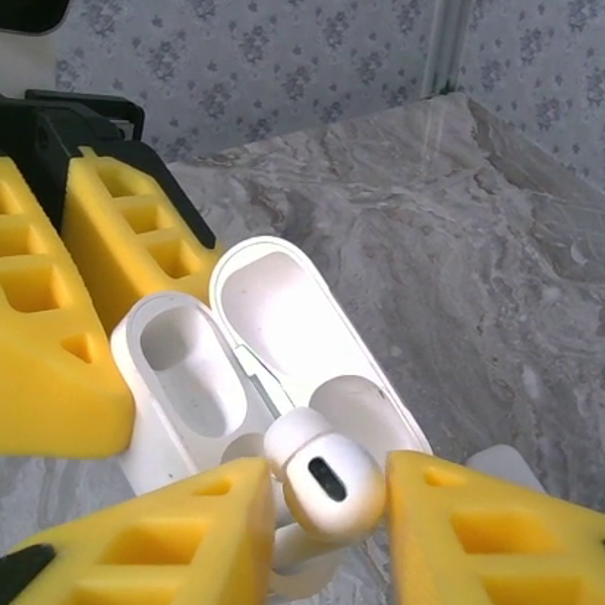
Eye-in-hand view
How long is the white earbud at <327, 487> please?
0.022 m
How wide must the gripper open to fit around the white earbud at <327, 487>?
0.014 m
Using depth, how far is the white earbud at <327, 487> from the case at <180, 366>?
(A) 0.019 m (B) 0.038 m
B
